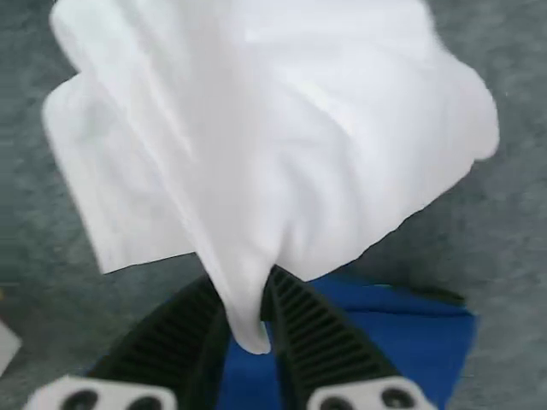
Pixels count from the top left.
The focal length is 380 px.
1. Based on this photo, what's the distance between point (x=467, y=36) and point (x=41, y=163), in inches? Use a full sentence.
Measured point to point, point (x=467, y=36) and point (x=41, y=163) are 10.0 inches apart.
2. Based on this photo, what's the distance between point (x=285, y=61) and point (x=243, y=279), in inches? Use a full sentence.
Measured point to point, point (x=285, y=61) and point (x=243, y=279) are 4.1 inches apart.
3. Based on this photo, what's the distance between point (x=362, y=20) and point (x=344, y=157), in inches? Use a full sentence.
Measured point to point, point (x=362, y=20) and point (x=344, y=157) are 2.6 inches apart.
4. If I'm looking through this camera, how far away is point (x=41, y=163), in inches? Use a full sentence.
The depth of point (x=41, y=163) is 8.5 inches.
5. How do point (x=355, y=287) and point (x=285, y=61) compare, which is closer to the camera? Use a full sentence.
Between point (x=285, y=61) and point (x=355, y=287), the nearer to the camera turns out to be point (x=285, y=61).
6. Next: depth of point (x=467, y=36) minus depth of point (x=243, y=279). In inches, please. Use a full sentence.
Subtracting the depth of point (x=243, y=279) from that of point (x=467, y=36) gives 3.9 inches.
